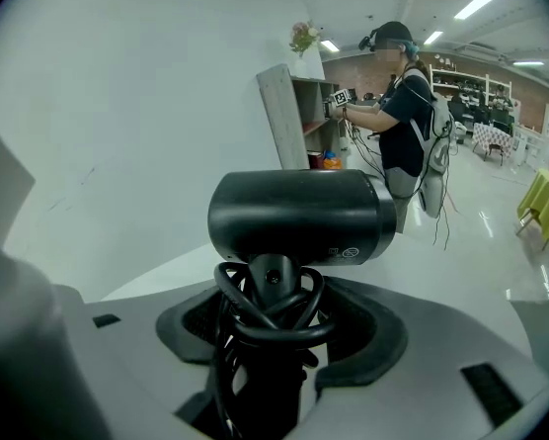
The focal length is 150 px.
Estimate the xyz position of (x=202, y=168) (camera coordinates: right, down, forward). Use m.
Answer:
(-0.196, -0.135, 0.367)

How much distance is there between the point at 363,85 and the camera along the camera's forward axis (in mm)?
2804

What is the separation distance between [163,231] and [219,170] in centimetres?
22.6

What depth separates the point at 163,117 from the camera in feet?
0.811

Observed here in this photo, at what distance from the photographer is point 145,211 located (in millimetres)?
277

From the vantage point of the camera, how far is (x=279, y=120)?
0.481 meters

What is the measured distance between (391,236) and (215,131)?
45.5 centimetres

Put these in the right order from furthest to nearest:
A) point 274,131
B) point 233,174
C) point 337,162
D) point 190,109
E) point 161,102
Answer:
point 337,162, point 274,131, point 190,109, point 161,102, point 233,174

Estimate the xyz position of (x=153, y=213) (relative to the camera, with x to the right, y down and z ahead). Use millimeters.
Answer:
(-279, -10, 293)

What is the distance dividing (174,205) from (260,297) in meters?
0.347

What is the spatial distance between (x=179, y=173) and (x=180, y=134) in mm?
95

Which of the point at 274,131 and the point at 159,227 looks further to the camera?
the point at 274,131

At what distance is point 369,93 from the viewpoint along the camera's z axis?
2.569m

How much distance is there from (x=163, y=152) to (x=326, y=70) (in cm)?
543.8

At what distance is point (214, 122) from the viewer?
0.352m

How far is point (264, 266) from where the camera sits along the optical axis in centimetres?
9.6

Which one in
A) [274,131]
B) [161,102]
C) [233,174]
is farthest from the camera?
[274,131]

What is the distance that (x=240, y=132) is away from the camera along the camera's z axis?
42.8 centimetres

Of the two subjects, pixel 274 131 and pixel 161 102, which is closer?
pixel 161 102

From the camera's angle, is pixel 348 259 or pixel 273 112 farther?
pixel 273 112

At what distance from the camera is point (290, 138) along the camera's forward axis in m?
0.516

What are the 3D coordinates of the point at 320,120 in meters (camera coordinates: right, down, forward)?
(0.239, -0.520, 0.655)

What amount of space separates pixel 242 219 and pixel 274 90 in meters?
0.544
